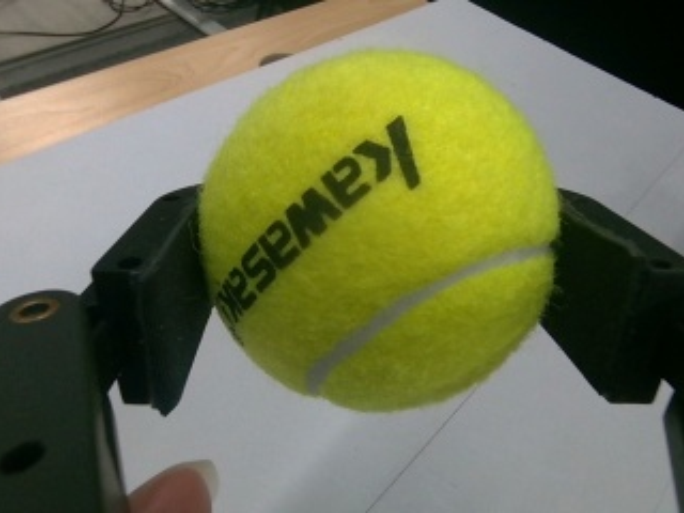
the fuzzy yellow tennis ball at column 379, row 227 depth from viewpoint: 7.4 cm.
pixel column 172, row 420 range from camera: 20.8 cm.
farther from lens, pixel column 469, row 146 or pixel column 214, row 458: Pixel column 214, row 458.
